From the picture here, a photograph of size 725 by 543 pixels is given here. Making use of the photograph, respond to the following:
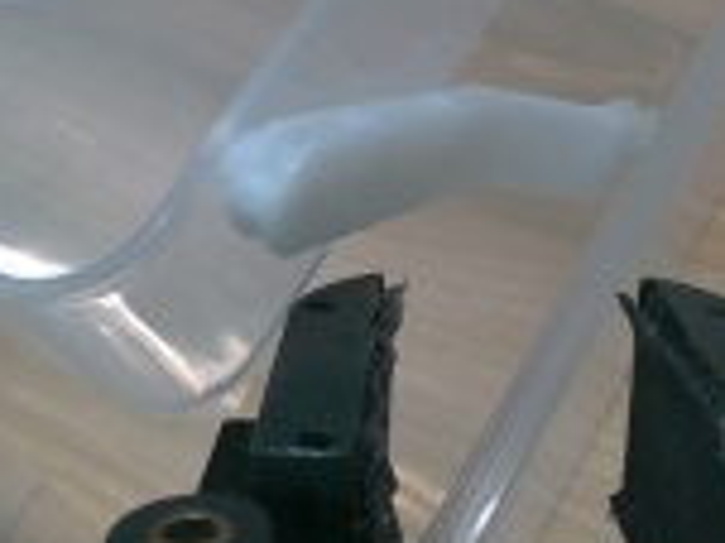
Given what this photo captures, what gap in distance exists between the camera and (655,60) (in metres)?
0.228

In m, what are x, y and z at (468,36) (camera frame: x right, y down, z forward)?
(0.024, -0.053, 0.236)

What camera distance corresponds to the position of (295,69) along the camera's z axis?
0.799ft

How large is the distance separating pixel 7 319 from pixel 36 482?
3.8cm

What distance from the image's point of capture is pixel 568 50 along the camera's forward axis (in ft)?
0.768

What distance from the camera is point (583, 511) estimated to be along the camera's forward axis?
19.3cm

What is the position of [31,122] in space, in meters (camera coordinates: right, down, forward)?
(-0.078, -0.035, 0.252)

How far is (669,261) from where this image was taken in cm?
21.2

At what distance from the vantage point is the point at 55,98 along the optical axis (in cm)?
25.4

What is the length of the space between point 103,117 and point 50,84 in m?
0.018

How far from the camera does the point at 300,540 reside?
0.246 ft

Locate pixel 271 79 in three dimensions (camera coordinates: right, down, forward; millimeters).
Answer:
(-21, -44, 244)

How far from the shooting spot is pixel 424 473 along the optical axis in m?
0.199

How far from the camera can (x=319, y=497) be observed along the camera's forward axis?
0.074 metres
